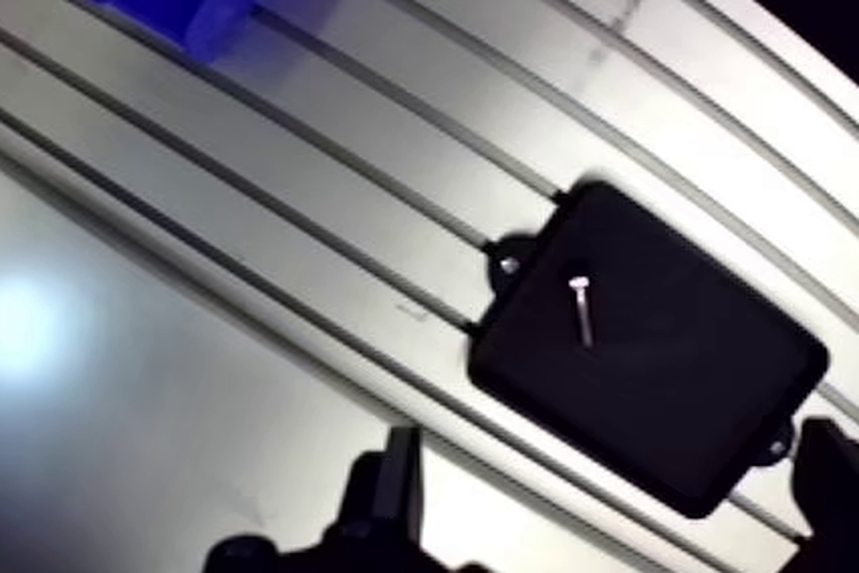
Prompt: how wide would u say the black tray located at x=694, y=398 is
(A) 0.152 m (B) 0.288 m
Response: (A) 0.152 m

